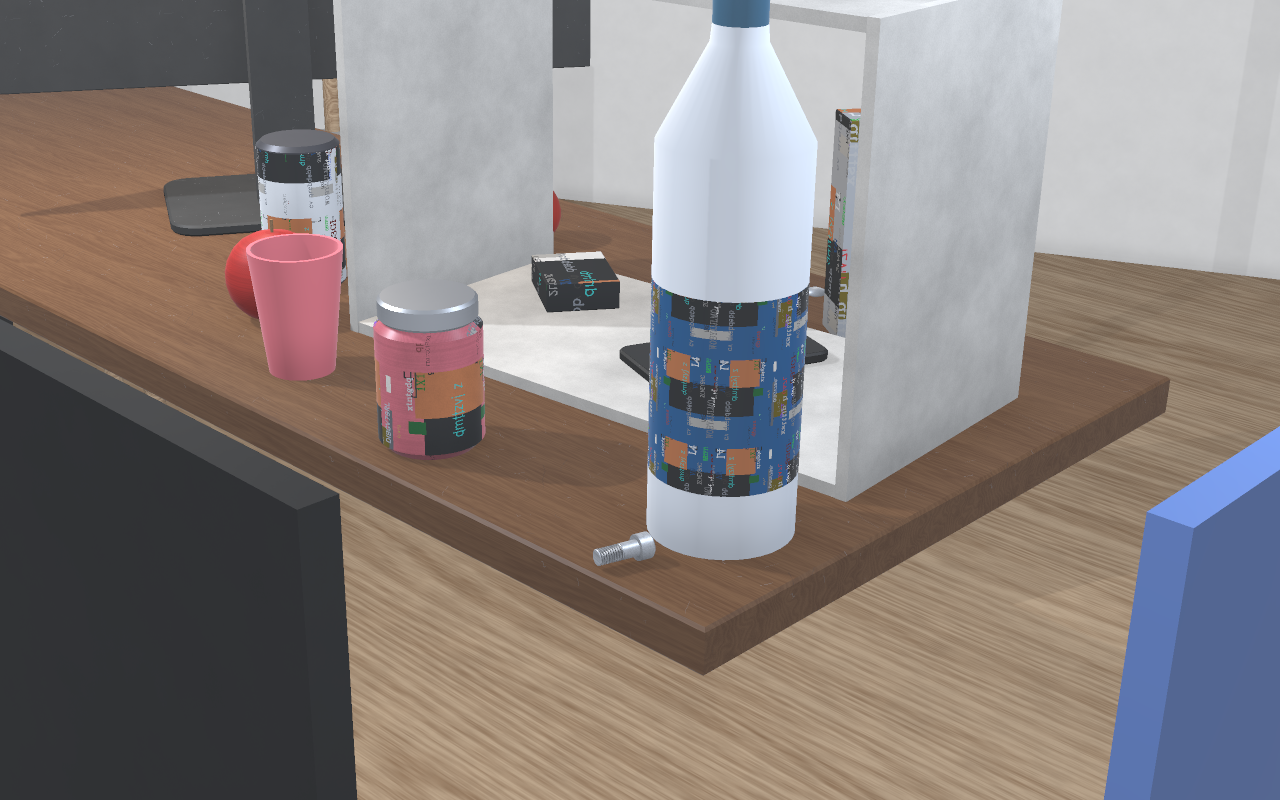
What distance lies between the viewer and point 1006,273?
1.115 metres

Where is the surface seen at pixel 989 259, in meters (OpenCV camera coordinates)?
(0.228, -0.092, 1.089)

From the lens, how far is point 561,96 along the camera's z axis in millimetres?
3900

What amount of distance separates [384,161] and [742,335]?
17.99 inches

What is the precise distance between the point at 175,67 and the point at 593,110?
242.1 cm

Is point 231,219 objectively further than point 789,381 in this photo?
Yes

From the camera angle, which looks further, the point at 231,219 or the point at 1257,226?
the point at 1257,226

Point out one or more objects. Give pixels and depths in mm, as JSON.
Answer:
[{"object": "bottle", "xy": [729, 298], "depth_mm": 890}, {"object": "bolt", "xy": [626, 550], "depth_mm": 938}]

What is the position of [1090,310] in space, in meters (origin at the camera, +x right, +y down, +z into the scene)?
(0.895, -0.178, 3.319)

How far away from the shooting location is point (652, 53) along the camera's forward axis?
3.789 metres

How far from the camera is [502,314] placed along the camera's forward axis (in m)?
1.297

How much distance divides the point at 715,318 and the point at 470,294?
0.220 meters

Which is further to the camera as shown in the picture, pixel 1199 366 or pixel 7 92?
pixel 1199 366

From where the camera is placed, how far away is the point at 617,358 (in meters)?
1.215

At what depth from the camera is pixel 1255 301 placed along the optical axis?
3.387 meters

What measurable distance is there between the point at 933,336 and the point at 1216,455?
70.60 inches

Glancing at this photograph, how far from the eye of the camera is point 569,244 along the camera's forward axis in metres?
1.495

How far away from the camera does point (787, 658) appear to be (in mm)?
2093
